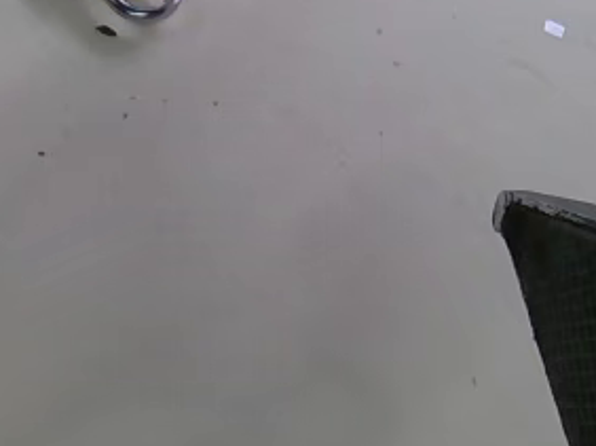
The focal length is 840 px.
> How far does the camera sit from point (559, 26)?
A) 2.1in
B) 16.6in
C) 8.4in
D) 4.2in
C)
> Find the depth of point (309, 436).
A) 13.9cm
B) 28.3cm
A)
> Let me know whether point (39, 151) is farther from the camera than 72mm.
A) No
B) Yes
B)
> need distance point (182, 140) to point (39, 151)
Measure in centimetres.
2.9cm
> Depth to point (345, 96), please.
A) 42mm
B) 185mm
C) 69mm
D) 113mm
B)
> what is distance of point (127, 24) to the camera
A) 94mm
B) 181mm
B)
